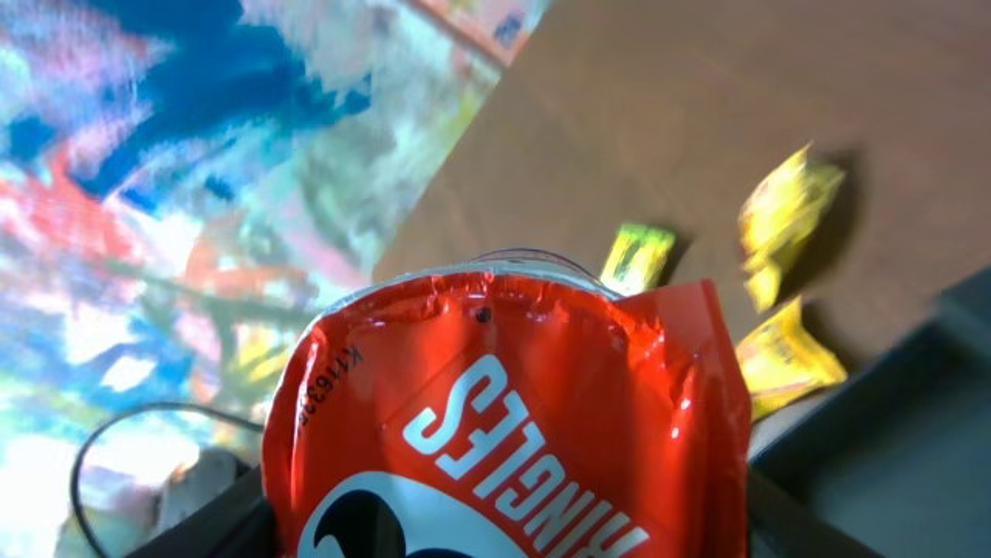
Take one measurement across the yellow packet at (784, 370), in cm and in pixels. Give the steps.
Real size ≈ 5.1 cm
Edges: (758, 329), (800, 396)
Apparent size = sqrt((800 - 758)^2 + (396 - 329)^2) = 79 px
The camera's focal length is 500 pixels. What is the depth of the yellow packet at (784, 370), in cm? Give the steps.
Distance = focal length * real size / apparent size = 500 * 5.1 / 79 = 32.3 cm
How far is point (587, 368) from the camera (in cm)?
7.2
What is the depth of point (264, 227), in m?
1.133
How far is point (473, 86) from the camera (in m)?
1.065
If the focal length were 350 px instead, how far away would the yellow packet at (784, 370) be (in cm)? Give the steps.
Distance = focal length * real size / apparent size = 350 * 5.1 / 79 = 22.6 cm
